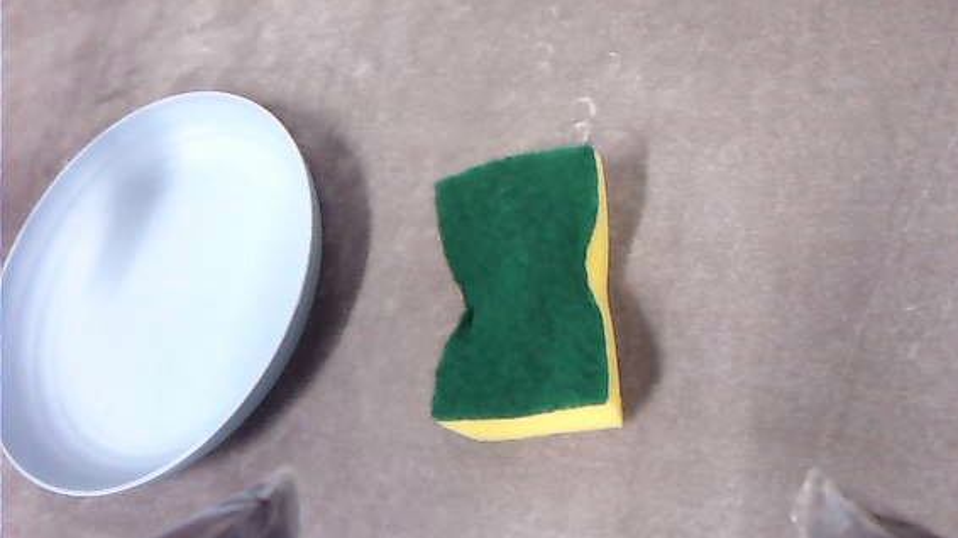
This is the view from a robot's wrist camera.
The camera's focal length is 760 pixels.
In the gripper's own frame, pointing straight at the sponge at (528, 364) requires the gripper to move down.
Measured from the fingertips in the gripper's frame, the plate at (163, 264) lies 19.4 cm left, 2.8 cm down and 25.6 cm forward.
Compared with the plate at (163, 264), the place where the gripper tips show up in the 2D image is lower.
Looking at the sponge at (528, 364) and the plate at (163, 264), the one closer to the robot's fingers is the sponge.
